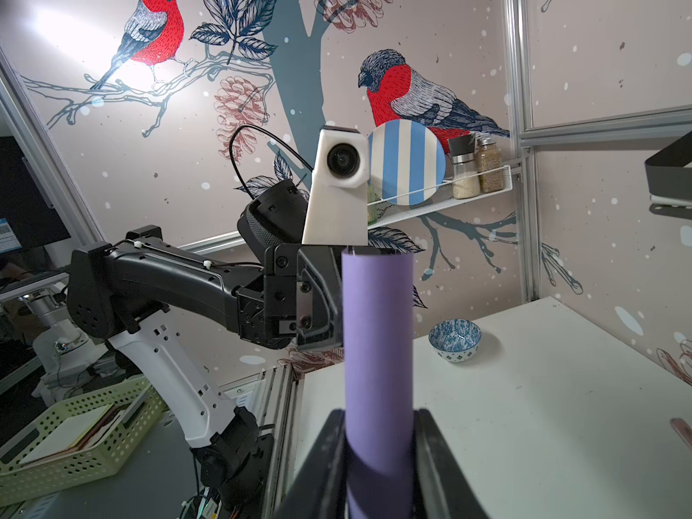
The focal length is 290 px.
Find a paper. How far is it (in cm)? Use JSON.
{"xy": [74, 427], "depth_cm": 71.9}
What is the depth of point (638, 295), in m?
0.579
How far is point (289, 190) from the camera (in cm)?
28.0
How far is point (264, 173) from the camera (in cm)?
67.7
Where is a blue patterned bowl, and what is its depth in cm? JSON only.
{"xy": [455, 336], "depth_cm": 72.5}
